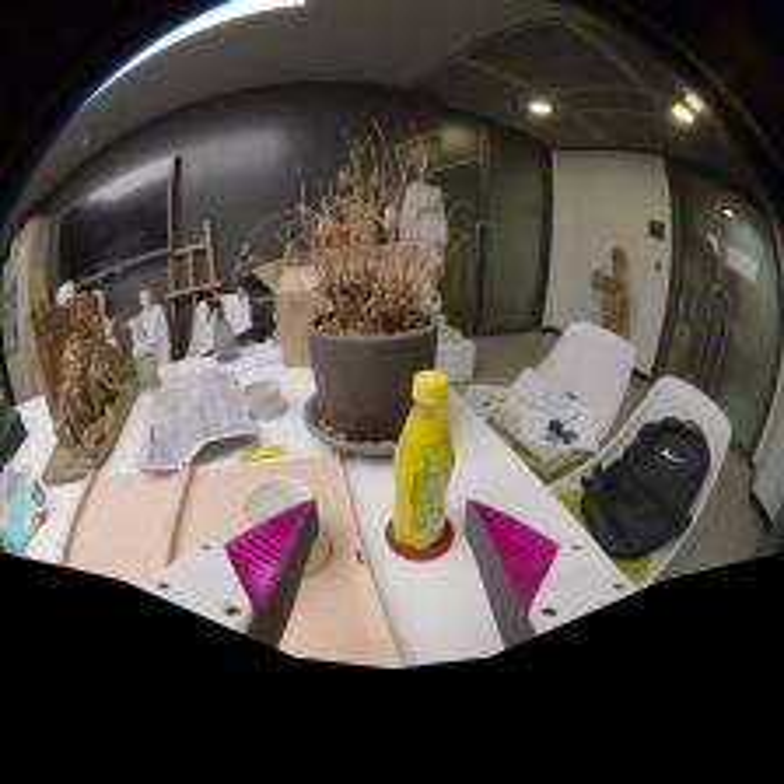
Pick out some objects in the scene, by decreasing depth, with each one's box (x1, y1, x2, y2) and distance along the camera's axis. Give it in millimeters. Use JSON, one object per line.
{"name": "brown sculpture", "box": [592, 248, 630, 340], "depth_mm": 2390}
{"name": "wooden easel", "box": [164, 220, 224, 360], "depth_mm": 1845}
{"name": "white chair", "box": [189, 294, 252, 357], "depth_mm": 1558}
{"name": "white chair", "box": [536, 322, 637, 441], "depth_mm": 1083}
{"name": "cardboard box", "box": [252, 259, 329, 368], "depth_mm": 748}
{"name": "grey plant pot", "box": [308, 315, 438, 441], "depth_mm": 460}
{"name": "red round coaster", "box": [385, 522, 455, 560], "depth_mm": 357}
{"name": "white cup", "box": [242, 476, 332, 578], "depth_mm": 329}
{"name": "yellow bottle", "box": [392, 371, 455, 550], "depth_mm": 275}

